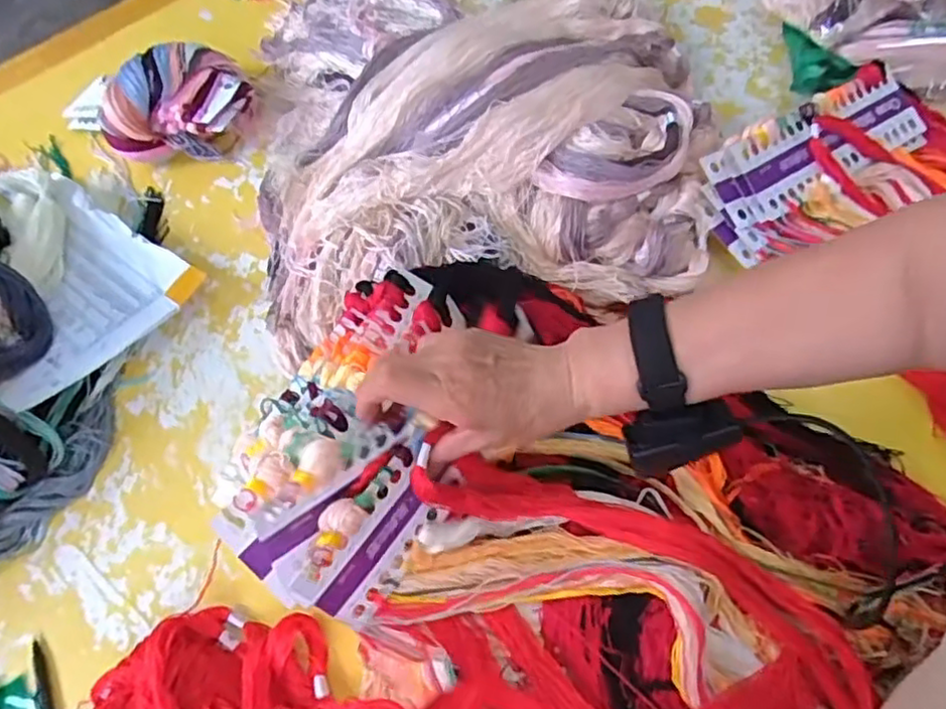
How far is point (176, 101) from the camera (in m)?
0.759
